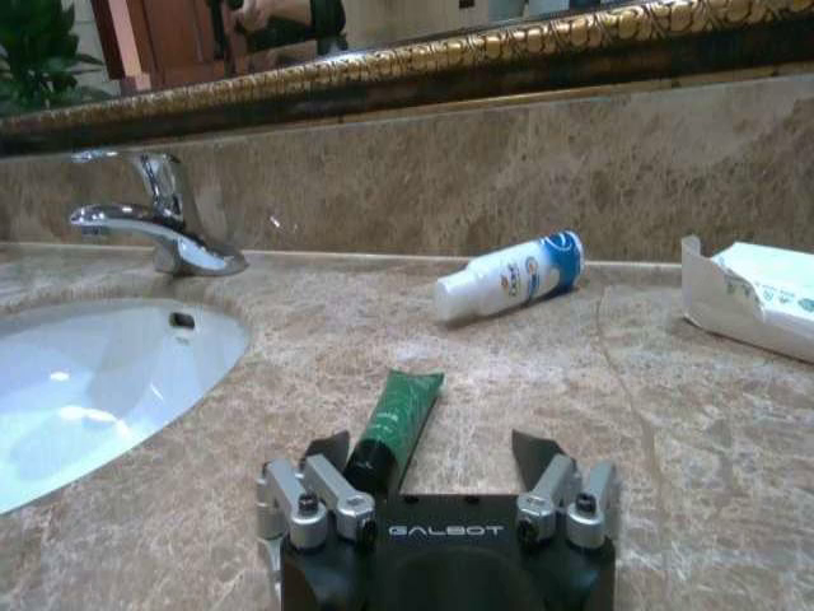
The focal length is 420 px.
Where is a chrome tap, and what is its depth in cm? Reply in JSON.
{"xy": [151, 229], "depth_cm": 49.3}
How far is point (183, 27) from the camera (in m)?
1.99
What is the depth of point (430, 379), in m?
0.26
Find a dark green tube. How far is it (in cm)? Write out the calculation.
Position in the image: (396, 415)
Opposite edges: (371, 418), (419, 438)
Size in the image = sqrt((419 - 371)**2 + (438 - 418)**2) = 52 px
Actual size ~ 2.8 cm
Depth = focal length * actual size / size in the image = 420 * 2.8 / 52 = 22.6 cm
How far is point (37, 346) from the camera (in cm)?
49.8
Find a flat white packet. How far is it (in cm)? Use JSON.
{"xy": [756, 298], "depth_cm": 26.3}
